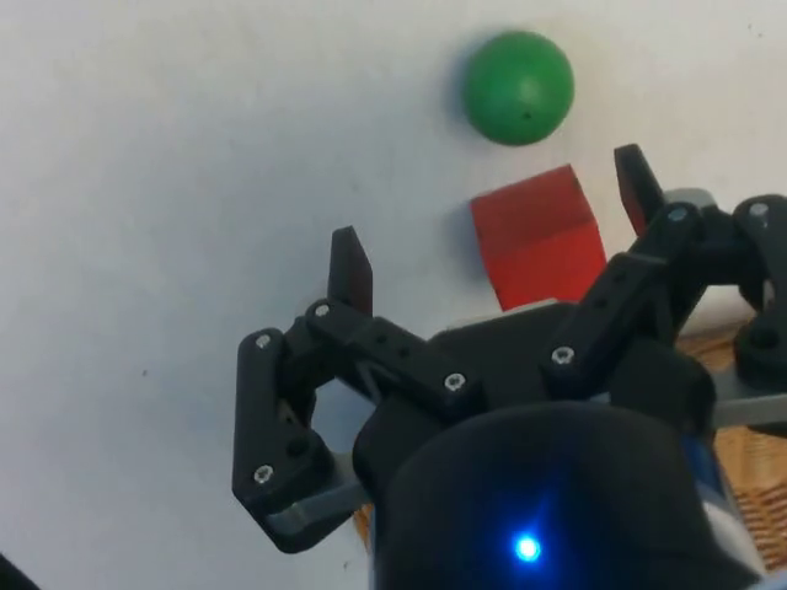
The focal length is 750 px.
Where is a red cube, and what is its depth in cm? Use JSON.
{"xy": [540, 246], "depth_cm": 31.5}
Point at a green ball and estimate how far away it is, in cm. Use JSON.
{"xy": [517, 87], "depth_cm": 28.0}
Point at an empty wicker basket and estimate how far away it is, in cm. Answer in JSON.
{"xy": [751, 491], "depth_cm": 48.3}
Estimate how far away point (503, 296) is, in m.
0.332
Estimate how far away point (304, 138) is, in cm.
33.4
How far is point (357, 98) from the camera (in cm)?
32.4
